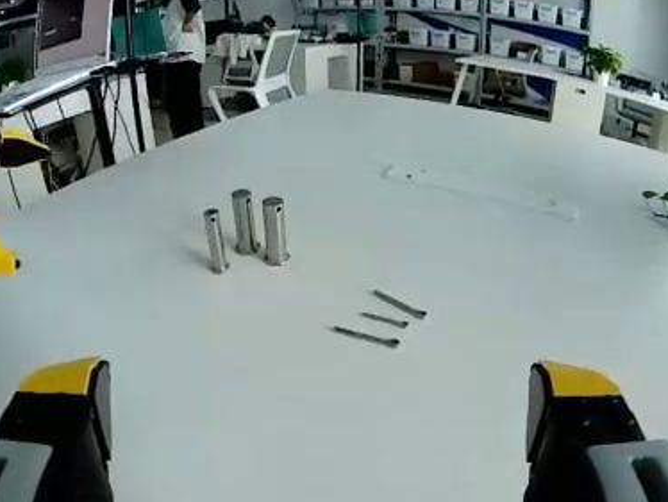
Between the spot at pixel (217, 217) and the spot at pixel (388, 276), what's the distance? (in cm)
Looks like 16.9 centimetres.
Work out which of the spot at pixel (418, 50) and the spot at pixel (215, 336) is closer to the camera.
It's the spot at pixel (215, 336).
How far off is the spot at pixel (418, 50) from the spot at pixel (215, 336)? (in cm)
I'd say 559.6 centimetres.
